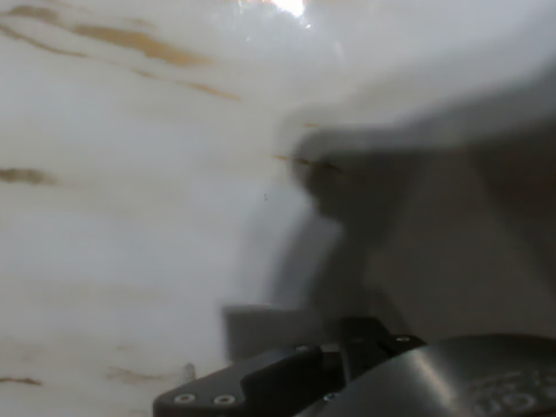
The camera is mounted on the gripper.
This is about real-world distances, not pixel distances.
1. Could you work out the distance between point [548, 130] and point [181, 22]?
approximately 5.5 inches
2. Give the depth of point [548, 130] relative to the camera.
approximately 7.6 inches
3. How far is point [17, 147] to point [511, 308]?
approximately 8.1 inches
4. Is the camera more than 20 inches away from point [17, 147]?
no
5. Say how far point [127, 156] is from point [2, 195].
approximately 2.1 inches
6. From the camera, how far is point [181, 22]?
approximately 7.4 inches
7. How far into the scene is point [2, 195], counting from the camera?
approximately 8.2 inches
